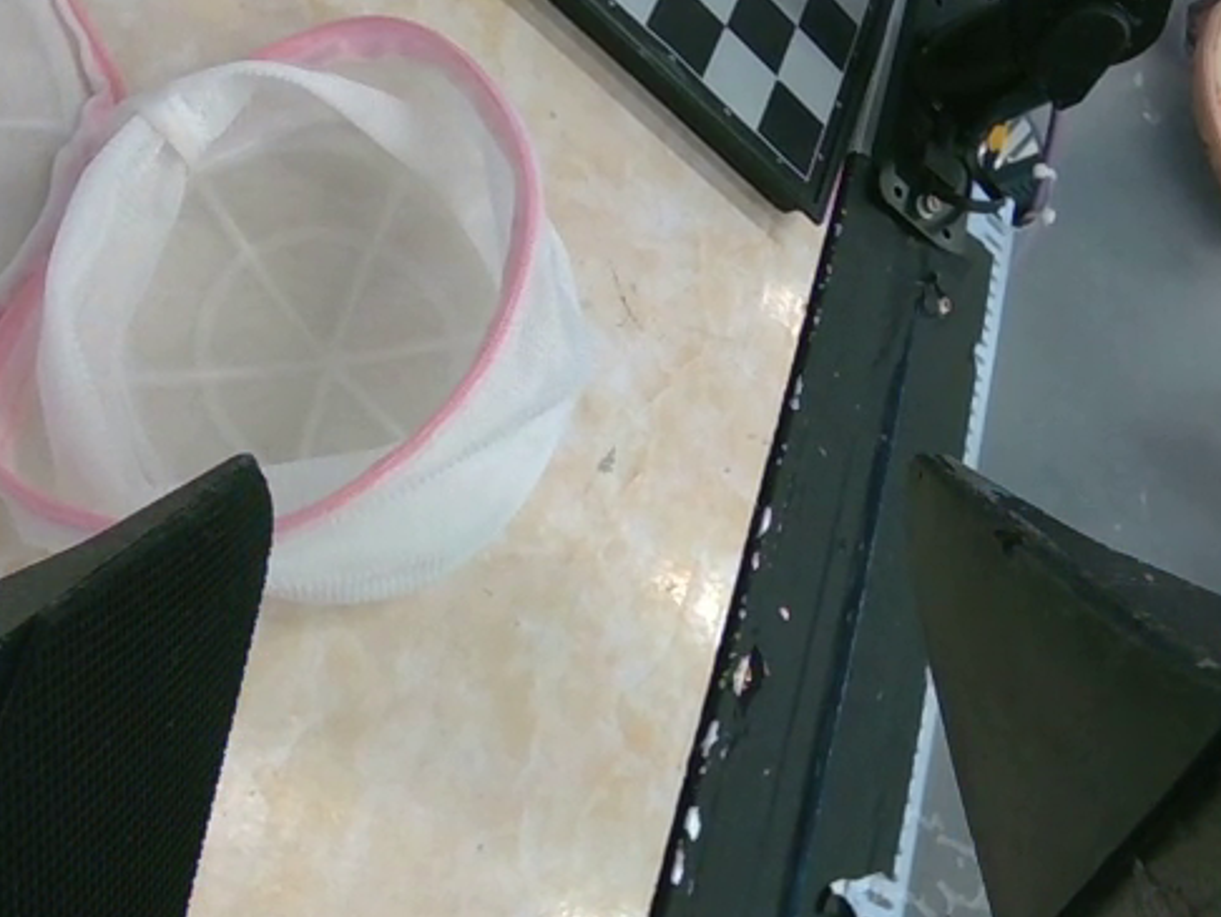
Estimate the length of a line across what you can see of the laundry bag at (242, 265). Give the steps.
Actual span ~ 15.2 cm
Edges: (181, 81), (353, 598)
Span in the image = sqrt((353 - 181)**2 + (598 - 81)**2) = 545 px
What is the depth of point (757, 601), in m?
0.457
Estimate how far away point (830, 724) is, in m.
0.463
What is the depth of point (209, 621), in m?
0.123
